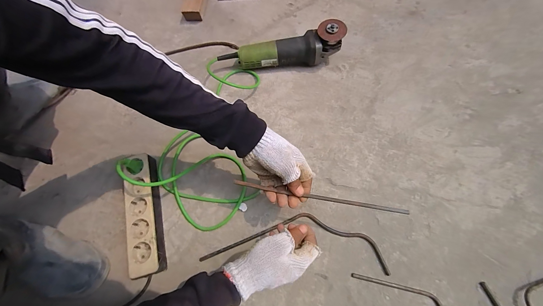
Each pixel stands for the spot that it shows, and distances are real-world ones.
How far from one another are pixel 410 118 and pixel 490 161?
0.192m

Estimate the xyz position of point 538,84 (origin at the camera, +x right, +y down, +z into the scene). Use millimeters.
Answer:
(693, -176, 607)

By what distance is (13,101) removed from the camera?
0.550 metres

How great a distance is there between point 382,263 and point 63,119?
2.758ft

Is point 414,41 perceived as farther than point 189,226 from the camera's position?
Yes

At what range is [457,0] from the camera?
0.738 m

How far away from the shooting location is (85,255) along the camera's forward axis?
45.8cm

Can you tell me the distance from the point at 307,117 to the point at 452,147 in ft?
1.129

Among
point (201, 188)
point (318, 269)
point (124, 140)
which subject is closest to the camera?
point (318, 269)

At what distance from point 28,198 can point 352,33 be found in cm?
94.4

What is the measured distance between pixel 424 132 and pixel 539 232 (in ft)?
0.950

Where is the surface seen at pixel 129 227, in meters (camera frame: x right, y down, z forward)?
(-0.286, 0.149, 0.472)

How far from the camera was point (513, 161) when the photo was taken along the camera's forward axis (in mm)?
534

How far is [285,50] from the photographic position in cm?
60.6

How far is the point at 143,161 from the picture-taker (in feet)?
1.714

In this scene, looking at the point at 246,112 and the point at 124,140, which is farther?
the point at 124,140

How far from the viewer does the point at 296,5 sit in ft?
2.462

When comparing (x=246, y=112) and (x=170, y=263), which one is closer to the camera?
(x=246, y=112)

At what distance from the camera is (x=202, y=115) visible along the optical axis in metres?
0.330

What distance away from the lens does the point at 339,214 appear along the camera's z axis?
50.3cm

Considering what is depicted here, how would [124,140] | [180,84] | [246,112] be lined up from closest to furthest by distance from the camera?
1. [180,84]
2. [246,112]
3. [124,140]

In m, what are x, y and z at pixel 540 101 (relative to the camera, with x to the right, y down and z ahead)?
(0.673, -0.129, 0.586)

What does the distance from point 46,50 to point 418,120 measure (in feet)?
2.209
